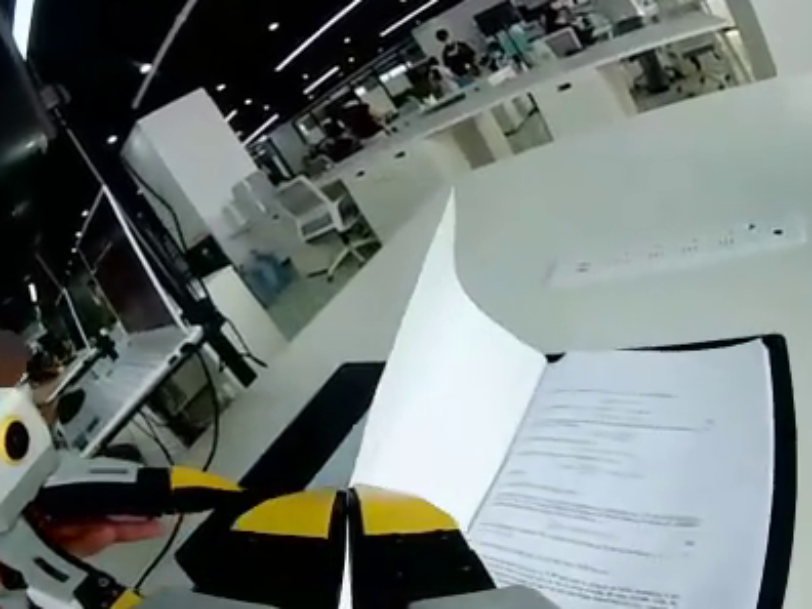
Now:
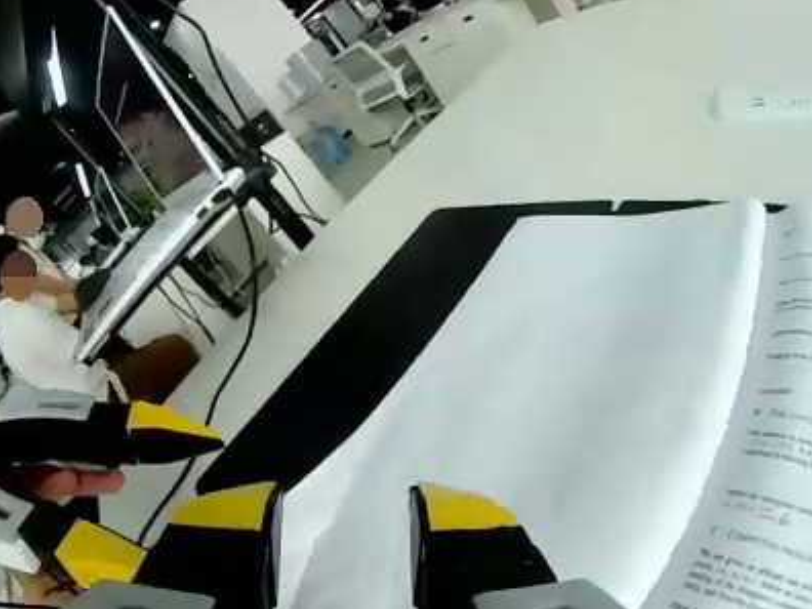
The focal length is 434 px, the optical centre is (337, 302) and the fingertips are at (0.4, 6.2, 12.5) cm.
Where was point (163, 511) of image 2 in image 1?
[153, 569]
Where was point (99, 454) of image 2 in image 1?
[140, 508]
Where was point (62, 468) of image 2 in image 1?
[109, 522]
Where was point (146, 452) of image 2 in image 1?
[183, 505]
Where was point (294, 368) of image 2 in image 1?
[244, 476]
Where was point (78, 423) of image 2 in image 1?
[128, 484]
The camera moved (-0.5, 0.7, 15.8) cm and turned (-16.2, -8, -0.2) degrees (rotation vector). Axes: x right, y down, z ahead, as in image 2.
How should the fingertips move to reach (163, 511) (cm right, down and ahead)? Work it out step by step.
Match in image 1: (153, 569)
Lens distortion: too large to triangulate
Depth ≈ 30.5 cm
Right of the camera ≈ -14.3 cm
Down from the camera ≈ 17.1 cm
From the fingertips = (right, down, depth) - fingertips = (-14.3, 17.1, 30.5) - (0.4, 6.2, 12.5) = (-14.7, 10.9, 18.0) cm
Between the fingers? no
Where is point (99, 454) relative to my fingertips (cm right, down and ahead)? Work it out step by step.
Match in image 1: (140, 508)
Lens distortion: too large to triangulate
Depth ≈ 18.3 cm
Right of the camera ≈ -11.8 cm
Down from the camera ≈ 7.6 cm
From the fingertips = (right, down, depth) - fingertips = (-11.8, 7.6, 18.3) - (0.4, 6.2, 12.5) = (-12.2, 1.4, 5.8) cm
Between the fingers? no
